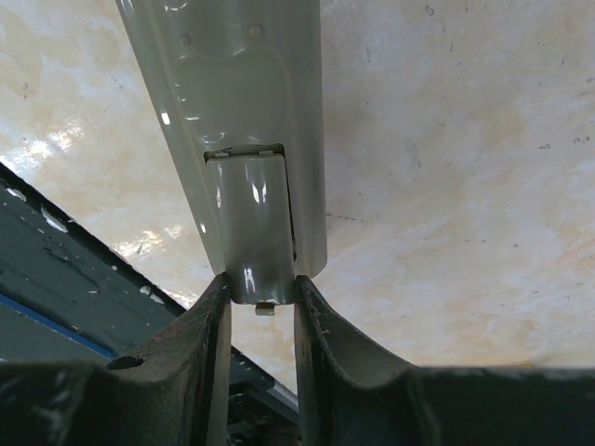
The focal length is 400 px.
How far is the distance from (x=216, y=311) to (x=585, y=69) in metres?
0.139

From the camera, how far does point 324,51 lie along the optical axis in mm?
122

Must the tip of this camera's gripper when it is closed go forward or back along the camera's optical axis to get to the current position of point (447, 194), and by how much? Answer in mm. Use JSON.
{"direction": "forward", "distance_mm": 23}

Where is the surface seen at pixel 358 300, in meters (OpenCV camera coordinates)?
(0.034, 0.044, 0.227)

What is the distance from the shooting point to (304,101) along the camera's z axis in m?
0.110

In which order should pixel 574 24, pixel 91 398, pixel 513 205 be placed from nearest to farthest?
pixel 91 398 < pixel 574 24 < pixel 513 205

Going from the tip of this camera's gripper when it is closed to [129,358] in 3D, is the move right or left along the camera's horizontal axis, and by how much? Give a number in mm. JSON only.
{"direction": "left", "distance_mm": 20}

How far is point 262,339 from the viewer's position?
0.252m

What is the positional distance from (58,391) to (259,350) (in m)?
0.243

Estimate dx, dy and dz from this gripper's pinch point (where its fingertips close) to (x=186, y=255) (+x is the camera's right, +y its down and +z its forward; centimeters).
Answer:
(-4.0, -0.7, 3.8)

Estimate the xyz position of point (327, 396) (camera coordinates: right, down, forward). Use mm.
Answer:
(5, 28, 66)

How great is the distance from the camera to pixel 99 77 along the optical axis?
0.395 feet

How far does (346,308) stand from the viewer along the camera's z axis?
0.761ft

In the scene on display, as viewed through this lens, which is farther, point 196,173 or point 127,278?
point 127,278

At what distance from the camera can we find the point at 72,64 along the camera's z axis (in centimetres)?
11.6

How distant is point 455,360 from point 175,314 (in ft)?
0.672

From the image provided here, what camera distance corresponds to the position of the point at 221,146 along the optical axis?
11.1 cm

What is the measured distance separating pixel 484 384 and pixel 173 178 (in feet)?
0.450

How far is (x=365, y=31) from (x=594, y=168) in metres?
0.117

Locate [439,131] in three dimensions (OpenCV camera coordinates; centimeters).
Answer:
(5.1, -3.3, 14.7)

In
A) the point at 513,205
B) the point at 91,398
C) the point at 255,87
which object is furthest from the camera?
the point at 513,205

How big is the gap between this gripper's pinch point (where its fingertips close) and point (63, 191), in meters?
0.086

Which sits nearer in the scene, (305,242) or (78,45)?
(78,45)

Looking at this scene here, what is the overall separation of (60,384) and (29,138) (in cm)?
13.2

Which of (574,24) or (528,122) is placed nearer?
(574,24)

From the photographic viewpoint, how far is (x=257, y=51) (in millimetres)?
97

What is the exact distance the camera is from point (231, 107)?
0.104 metres
